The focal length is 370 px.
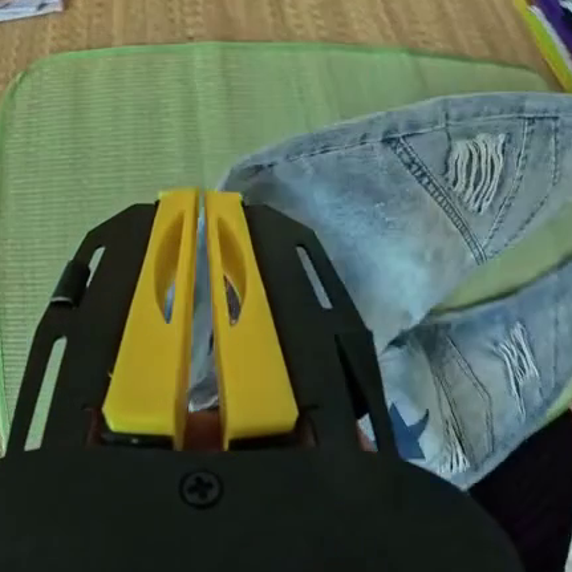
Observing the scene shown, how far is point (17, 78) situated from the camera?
0.390 meters

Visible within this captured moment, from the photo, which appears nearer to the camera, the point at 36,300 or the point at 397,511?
the point at 397,511

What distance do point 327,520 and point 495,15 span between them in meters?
1.099

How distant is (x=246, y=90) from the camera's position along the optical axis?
499 mm

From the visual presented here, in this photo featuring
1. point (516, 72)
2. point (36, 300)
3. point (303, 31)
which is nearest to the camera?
point (36, 300)

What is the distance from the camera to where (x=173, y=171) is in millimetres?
463

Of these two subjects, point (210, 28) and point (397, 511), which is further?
point (210, 28)

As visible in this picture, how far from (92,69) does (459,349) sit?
0.716 m

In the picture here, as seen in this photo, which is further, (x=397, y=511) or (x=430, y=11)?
(x=430, y=11)

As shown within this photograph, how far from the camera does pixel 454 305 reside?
584mm

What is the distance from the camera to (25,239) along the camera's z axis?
40.0cm

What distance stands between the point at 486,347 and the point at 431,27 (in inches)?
24.39

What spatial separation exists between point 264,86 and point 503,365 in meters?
0.618

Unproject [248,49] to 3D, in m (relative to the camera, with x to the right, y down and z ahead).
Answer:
(-0.045, -0.364, 0.502)

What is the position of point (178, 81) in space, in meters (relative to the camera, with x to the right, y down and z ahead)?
(-0.149, -0.294, 0.467)

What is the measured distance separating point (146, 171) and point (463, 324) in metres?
0.540

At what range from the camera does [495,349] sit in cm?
61.2

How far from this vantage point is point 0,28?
1.226 ft

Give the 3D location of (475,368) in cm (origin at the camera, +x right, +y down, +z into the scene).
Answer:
(32.0, 14.5, 59.5)

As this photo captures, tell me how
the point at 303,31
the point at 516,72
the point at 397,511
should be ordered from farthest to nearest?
the point at 516,72 > the point at 303,31 > the point at 397,511

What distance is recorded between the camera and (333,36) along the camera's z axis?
551 mm

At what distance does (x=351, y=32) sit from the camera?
1.849ft

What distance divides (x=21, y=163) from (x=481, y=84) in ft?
2.806
